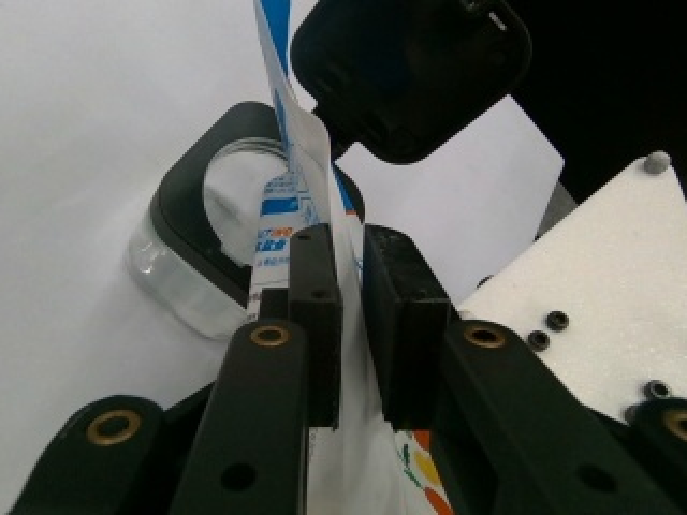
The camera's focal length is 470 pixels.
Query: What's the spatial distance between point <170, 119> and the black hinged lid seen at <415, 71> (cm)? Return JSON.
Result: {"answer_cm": 14.7}
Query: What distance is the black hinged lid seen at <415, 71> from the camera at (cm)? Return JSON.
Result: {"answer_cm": 17.8}
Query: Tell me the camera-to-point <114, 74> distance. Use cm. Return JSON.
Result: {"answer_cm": 24.4}
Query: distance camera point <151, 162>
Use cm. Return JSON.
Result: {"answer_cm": 24.2}
